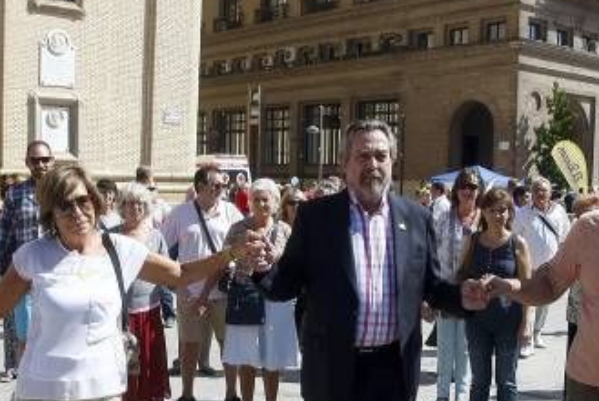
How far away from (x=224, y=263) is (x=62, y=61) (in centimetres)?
1703

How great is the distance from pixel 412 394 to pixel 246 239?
1.08m

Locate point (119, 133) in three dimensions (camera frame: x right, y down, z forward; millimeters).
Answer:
(-4200, -1529, 21155)

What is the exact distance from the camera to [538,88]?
131ft

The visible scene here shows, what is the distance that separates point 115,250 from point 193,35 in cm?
1875

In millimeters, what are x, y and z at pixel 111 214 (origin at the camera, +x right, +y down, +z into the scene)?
(-1557, 119, 7499)

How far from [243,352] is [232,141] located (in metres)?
48.1

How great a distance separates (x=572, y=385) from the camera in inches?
166

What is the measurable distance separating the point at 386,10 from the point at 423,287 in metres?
41.9

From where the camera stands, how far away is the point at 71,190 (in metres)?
3.84

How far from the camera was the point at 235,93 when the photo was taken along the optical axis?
177 feet

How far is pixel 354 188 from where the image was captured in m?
4.25

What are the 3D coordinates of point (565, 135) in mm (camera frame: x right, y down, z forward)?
(11455, -2752, 39029)

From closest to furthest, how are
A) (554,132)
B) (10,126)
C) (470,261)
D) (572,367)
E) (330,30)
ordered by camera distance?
(572,367) < (470,261) < (10,126) < (554,132) < (330,30)

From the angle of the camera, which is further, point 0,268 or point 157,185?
point 157,185

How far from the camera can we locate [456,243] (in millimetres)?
8780

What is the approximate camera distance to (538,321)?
1167 cm

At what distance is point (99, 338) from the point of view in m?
3.84

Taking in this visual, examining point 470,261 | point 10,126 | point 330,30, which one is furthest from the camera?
point 330,30

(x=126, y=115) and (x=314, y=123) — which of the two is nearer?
(x=126, y=115)

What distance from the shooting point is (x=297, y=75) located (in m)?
49.1

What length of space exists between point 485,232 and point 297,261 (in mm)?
3019

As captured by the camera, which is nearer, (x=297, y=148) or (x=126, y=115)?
(x=126, y=115)
